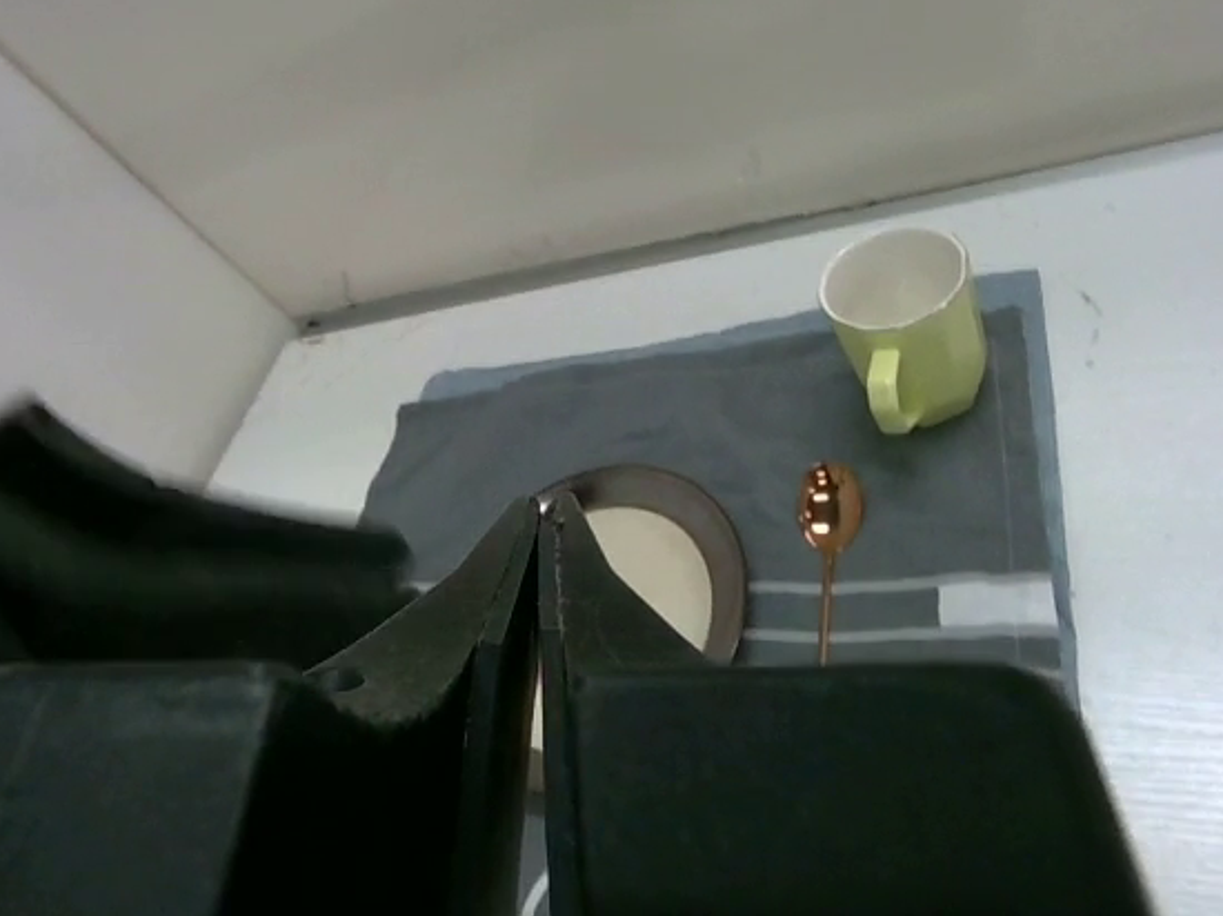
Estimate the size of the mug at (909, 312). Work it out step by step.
True size ≈ 11.8 cm
Endpoints: (874, 236), (957, 413)
Apparent size = √((957 − 874)² + (413 − 236)²) = 195 px
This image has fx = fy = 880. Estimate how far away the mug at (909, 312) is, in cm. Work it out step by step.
Distance from the camera = focal length × true size ÷ apparent size = 880 × 11.8 ÷ 195 = 53.3 cm
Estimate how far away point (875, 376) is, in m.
0.476
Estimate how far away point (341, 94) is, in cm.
78.4
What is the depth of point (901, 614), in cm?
48.1
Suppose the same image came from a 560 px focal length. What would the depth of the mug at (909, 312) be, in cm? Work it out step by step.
Distance from the camera = focal length × true size ÷ apparent size = 560 × 11.8 ÷ 195 = 33.9 cm
